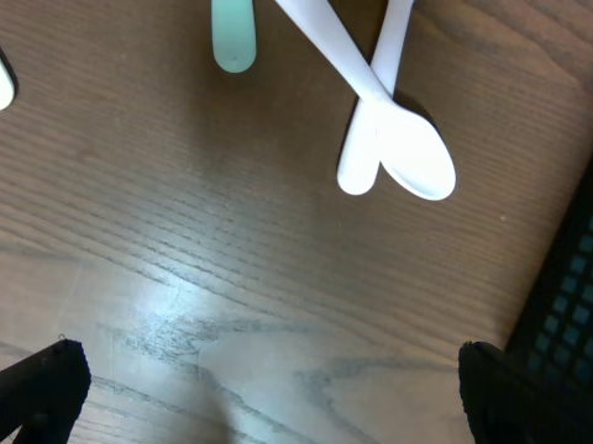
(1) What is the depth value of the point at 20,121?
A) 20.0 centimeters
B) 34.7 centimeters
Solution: A) 20.0 centimeters
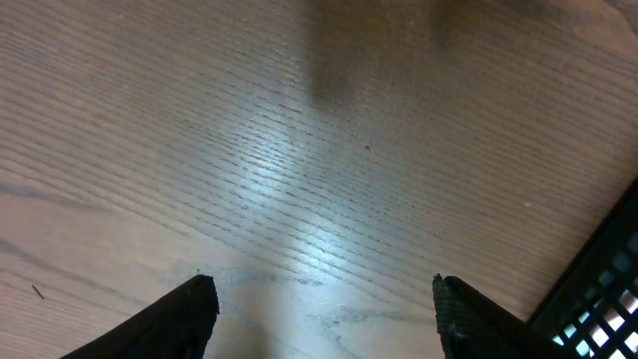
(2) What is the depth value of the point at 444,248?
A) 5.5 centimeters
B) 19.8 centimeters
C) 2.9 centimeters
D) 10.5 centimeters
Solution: B) 19.8 centimeters
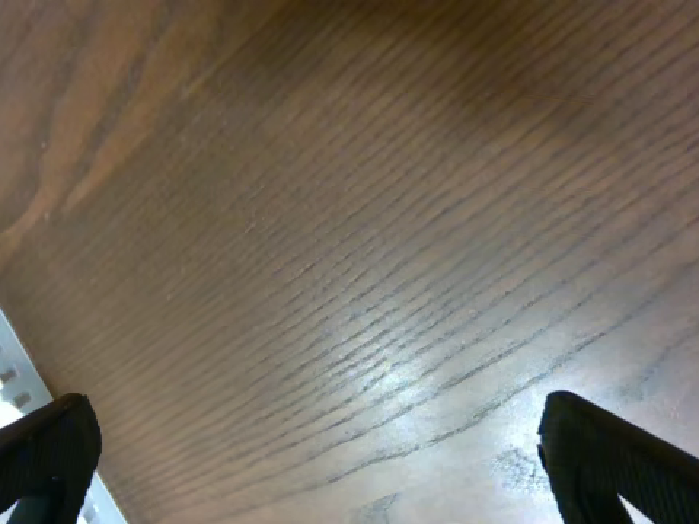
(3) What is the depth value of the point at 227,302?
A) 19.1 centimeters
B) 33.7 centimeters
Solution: A) 19.1 centimeters
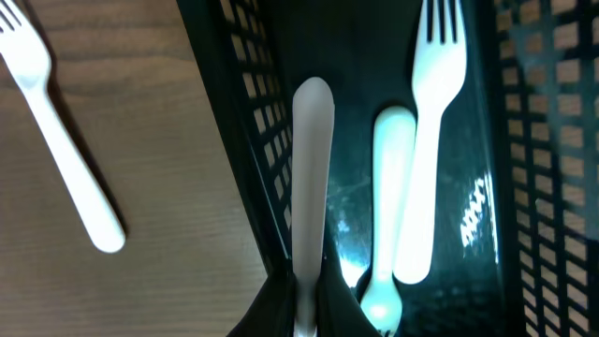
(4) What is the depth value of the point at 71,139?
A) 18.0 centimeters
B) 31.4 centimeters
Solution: A) 18.0 centimeters
